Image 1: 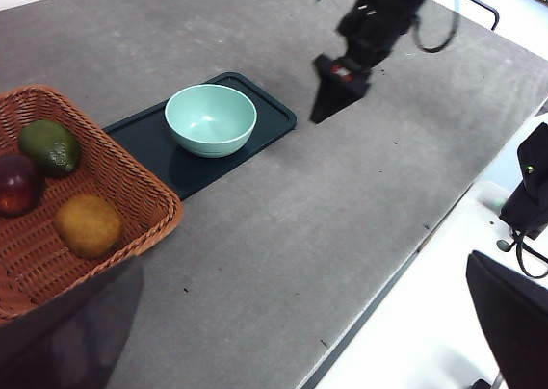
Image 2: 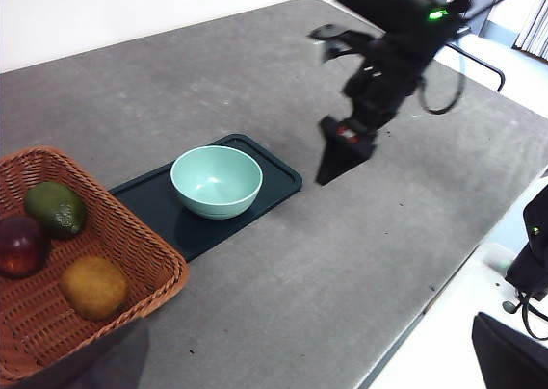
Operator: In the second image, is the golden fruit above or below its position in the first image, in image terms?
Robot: Below.
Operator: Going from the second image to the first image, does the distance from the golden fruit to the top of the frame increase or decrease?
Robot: Decrease.
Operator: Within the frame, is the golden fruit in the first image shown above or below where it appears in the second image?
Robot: Above.
